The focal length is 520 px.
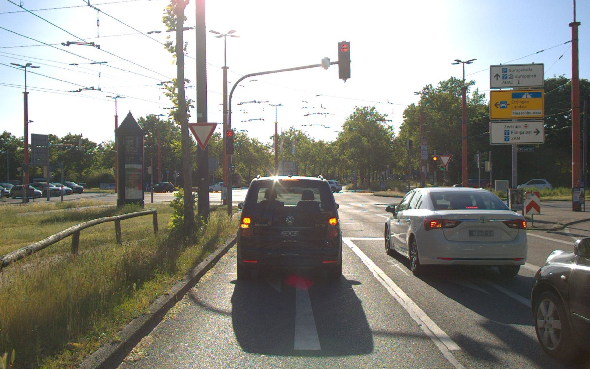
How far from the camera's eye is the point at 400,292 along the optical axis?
294 inches

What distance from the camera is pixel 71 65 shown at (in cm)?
2220

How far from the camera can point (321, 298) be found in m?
7.42

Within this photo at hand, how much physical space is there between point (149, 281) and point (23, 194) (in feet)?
163

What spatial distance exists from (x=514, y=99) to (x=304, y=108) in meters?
17.4

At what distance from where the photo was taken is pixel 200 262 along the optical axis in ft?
30.4

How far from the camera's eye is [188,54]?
12375 millimetres

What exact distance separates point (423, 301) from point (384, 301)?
1.73ft

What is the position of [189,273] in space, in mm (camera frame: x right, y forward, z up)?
(-1637, 8096, -1316)

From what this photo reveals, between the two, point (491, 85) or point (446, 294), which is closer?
point (446, 294)

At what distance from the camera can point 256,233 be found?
8.02m

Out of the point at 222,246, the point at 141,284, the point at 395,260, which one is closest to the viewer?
the point at 141,284

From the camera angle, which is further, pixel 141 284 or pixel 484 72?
pixel 484 72

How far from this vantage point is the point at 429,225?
337 inches

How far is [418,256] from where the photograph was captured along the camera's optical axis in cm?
895

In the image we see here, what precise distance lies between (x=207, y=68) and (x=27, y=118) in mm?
42617

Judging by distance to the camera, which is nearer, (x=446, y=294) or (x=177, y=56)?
(x=446, y=294)

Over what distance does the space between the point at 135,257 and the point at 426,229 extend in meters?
4.60

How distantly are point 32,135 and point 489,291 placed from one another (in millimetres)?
54048

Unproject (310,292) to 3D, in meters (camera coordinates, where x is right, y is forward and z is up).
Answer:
(0.22, 7.53, -1.48)

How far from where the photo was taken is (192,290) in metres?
7.40

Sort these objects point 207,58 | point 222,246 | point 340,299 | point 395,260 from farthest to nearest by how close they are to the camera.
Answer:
point 207,58, point 222,246, point 395,260, point 340,299

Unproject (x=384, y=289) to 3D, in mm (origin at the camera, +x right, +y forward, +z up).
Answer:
(1315, 7681, -1473)
